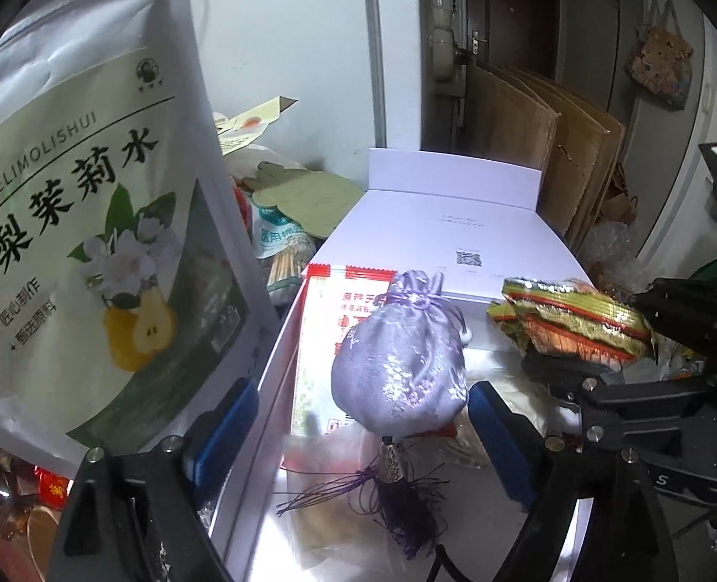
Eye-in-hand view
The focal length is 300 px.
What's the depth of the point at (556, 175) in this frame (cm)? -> Roughly 37.9 cm.
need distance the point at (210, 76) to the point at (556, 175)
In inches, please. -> Best guess: 21.4 in.
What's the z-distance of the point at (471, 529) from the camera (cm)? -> The depth is 12.8 cm.
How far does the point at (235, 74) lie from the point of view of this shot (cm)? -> Its depth is about 29.3 cm.
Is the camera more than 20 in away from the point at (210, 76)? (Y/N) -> N
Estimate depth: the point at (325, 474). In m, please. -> Roughly 0.159 m from the viewpoint.
